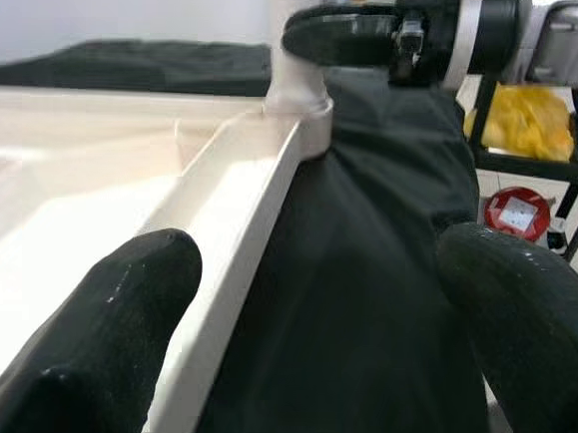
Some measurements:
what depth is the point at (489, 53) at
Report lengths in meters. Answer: 0.245 meters.
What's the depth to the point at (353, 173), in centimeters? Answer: 34.7 centimeters.
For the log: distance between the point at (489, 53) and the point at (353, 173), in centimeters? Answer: 13.5 centimeters.
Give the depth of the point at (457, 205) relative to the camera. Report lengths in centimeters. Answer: 29.7 centimeters.
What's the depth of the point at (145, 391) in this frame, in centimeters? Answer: 6.9 centimeters.
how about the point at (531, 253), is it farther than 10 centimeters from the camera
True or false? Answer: False.
